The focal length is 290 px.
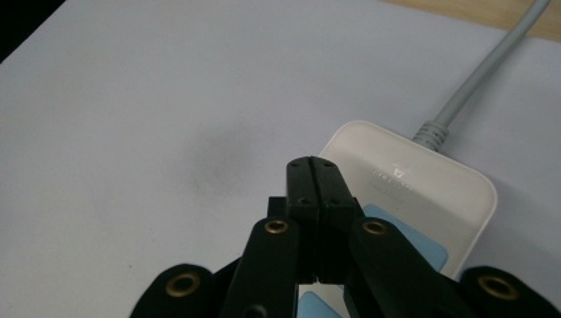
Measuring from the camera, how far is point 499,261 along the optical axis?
0.389 feet

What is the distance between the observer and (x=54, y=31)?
0.380m

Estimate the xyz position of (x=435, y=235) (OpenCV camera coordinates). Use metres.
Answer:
(0.057, 0.028, 0.105)

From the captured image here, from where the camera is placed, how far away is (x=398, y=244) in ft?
0.207

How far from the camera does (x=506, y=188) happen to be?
12.8 centimetres

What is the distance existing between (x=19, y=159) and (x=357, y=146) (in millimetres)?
329

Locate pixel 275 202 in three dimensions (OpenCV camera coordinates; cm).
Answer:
(-0.1, 1.4, 9.3)

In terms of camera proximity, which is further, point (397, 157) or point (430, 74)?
point (430, 74)

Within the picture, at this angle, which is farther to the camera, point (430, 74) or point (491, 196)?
point (430, 74)

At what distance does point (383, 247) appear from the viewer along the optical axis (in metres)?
0.063

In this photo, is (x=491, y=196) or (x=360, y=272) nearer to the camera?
(x=360, y=272)

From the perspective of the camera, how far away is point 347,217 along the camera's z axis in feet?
0.243

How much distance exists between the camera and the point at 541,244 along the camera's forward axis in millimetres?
116

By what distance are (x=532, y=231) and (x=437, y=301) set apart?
0.107 metres

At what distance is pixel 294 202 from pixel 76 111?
29.3cm

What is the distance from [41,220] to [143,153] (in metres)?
0.105

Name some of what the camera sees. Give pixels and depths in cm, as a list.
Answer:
- power strip (424, 179): 11.5 cm

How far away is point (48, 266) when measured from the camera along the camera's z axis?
208 millimetres
